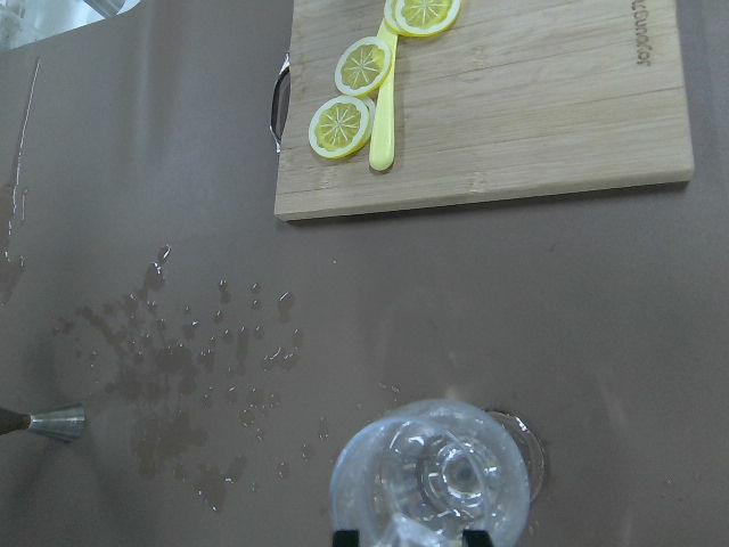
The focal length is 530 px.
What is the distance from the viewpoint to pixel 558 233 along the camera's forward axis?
39.0cm

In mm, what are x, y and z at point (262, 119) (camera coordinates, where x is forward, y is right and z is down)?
(533, -105, -155)

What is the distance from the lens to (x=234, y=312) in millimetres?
489

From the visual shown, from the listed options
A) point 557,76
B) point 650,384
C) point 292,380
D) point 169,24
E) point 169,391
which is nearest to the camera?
point 650,384

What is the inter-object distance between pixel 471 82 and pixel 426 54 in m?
0.05

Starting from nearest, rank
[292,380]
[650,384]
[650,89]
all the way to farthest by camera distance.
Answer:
1. [650,384]
2. [650,89]
3. [292,380]

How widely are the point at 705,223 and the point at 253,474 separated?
15.37 inches

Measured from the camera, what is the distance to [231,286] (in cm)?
49.8

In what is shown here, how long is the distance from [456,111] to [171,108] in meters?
0.34

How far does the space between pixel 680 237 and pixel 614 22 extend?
171 mm

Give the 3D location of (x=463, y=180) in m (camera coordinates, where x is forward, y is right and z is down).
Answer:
(0.413, 0.076, -0.072)

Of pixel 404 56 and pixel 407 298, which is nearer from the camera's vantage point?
pixel 407 298

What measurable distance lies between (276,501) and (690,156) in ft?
1.31

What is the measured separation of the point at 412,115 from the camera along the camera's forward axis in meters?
0.45

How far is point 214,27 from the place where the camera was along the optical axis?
1.950 ft

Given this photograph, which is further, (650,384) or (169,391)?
(169,391)

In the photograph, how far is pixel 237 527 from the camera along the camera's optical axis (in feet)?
1.43

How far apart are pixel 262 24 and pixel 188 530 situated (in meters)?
0.50

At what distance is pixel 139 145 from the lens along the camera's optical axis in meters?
0.60

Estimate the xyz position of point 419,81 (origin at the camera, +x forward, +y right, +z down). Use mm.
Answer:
(450, 46, -163)

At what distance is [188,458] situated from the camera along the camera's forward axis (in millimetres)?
470

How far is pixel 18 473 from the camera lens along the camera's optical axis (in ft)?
1.80

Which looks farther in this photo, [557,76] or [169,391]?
[169,391]
